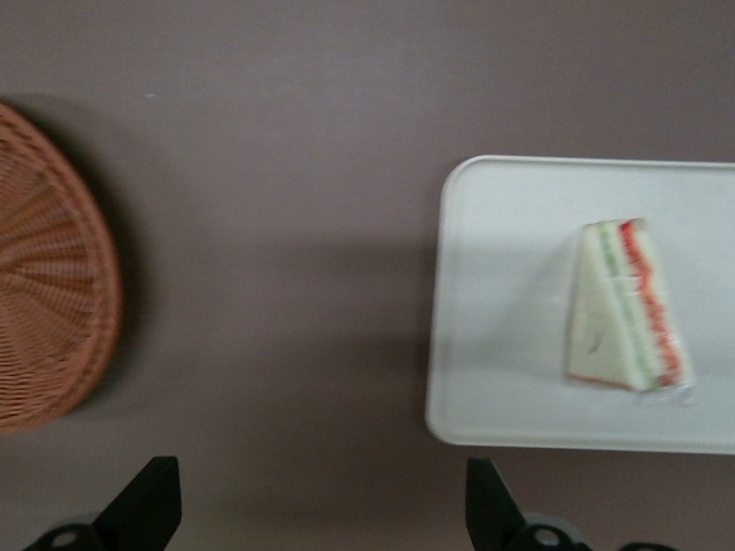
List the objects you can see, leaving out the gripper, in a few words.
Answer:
Wicker basket, tray, wrapped sandwich
In the gripper's camera frame: up or down to point at the reddish-brown wicker basket at <20, 266>?
Answer:
Up in the wrist-cam view.
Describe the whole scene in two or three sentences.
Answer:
A wedge-shaped sandwich in clear wrapping sits on a white tray at the right of a plain greyish-brown surface. Part of a round, reddish-brown wicker basket shows at the left edge. Two black gripper fingers reach in from the bottom.
In the gripper's frame, what is the left/right and up/down move toward the sandwich at <624, 320> in inches?
Answer:
Adjust 8.4in to the right and 0.3in up.
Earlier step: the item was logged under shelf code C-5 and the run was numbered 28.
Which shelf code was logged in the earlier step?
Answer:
The shelf code was C-5.
Move the jaws to point at the cream tray at <511, 253>: how far each way in inches?
Answer:
That's 5.6in to the right and 2.2in up.
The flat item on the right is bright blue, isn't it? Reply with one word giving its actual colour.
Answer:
White
If I'm looking through this camera, how far away is the sandwich at <624, 320> in inches?
Answer:
Close to 14.6in.
